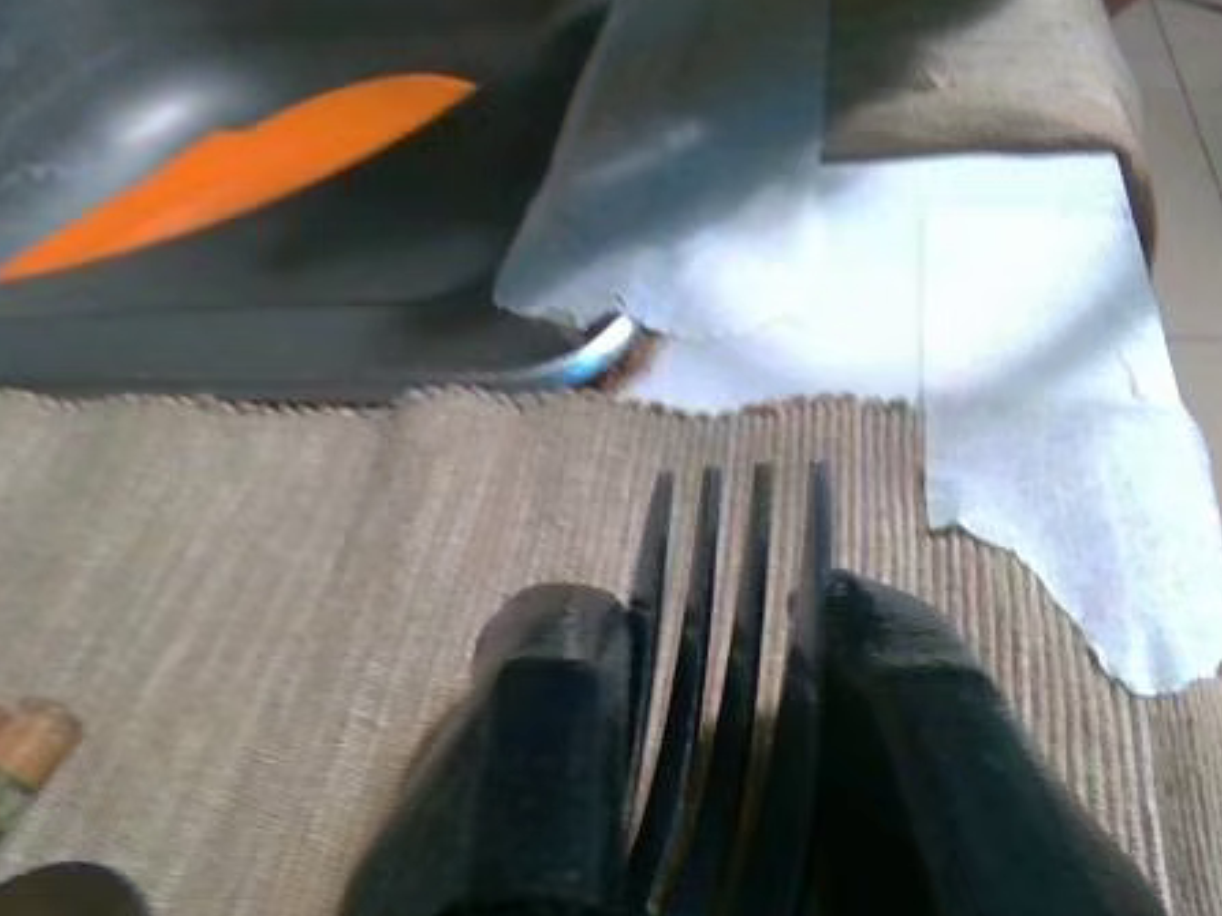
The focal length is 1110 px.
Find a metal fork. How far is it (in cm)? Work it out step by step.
Location: (720, 879)
Opposite edges: (645, 814), (811, 834)
Apparent size = √((811 − 645)² + (834 − 814)²) = 167 px
True size ≈ 1.5 cm
Distance from the camera = focal length × true size / apparent size = 1110 × 1.5 / 167 = 10.0 cm
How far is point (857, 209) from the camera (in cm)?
16.8
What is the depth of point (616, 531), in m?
0.131
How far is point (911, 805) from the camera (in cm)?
6.9
